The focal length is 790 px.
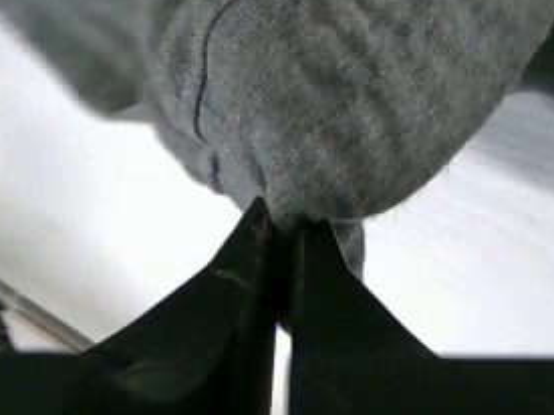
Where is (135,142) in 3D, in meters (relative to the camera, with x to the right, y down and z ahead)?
(-0.053, -0.025, 0.304)

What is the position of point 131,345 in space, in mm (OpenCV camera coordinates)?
(-14, 14, 83)

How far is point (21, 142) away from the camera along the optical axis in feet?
1.197

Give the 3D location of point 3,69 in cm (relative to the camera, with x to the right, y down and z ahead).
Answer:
(-11.6, -5.9, 33.6)

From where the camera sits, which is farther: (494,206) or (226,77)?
(494,206)

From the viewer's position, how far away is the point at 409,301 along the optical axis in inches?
10.23

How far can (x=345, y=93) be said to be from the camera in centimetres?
13.1

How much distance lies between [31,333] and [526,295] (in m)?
0.337

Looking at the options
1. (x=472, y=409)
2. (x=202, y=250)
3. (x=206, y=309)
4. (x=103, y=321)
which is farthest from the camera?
(x=103, y=321)

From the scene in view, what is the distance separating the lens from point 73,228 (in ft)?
1.256

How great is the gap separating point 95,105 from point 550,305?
16.3 centimetres

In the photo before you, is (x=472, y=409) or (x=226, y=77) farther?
(x=226, y=77)

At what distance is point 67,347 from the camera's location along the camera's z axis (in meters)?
0.457

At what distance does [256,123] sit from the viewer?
0.133m

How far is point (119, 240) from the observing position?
0.360 m

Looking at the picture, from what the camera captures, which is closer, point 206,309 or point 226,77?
point 206,309

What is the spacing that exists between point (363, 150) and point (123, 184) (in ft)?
0.695

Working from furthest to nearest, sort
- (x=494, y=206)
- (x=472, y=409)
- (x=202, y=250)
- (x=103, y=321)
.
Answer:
(x=103, y=321), (x=202, y=250), (x=494, y=206), (x=472, y=409)

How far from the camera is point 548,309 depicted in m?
0.224

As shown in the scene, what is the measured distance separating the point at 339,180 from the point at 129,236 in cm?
23.4

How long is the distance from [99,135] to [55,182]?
0.187ft

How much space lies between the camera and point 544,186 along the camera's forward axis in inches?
7.83

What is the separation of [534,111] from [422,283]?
81 millimetres
